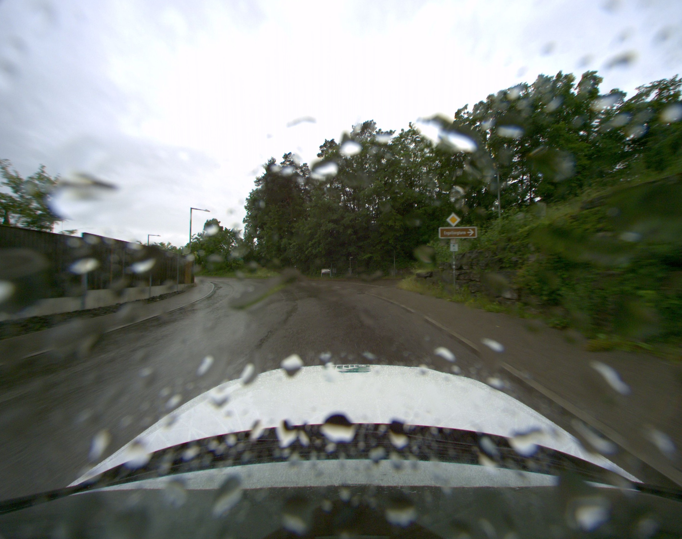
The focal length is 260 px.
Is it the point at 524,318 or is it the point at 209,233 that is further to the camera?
the point at 209,233

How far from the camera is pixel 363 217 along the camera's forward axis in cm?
3027

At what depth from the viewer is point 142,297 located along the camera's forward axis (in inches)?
482

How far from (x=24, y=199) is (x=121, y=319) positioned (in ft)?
15.6

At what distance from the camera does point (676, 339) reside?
3.69m

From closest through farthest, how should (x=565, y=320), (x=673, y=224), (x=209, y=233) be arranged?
1. (x=673, y=224)
2. (x=565, y=320)
3. (x=209, y=233)

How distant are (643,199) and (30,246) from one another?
1468 cm

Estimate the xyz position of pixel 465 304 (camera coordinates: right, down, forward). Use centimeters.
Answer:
(428, 130, 913)

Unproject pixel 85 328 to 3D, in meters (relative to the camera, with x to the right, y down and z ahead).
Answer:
(-6.76, 1.56, 6.62)

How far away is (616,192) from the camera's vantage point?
17.4ft

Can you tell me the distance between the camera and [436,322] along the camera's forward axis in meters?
6.58

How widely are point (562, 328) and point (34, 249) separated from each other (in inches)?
546

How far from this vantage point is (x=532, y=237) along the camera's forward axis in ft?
23.5

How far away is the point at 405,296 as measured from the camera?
39.3 ft

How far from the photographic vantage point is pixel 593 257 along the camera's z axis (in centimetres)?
524

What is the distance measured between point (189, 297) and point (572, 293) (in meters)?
15.6

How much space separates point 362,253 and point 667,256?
83.6ft

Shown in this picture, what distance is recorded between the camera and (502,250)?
8.53 m

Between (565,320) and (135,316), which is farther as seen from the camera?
(135,316)

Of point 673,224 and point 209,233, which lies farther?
point 209,233

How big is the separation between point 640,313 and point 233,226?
55.8 metres

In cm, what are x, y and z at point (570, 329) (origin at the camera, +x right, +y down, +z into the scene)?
(437, 117, 496)

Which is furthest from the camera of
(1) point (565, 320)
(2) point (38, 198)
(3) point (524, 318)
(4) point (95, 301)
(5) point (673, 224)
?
(4) point (95, 301)
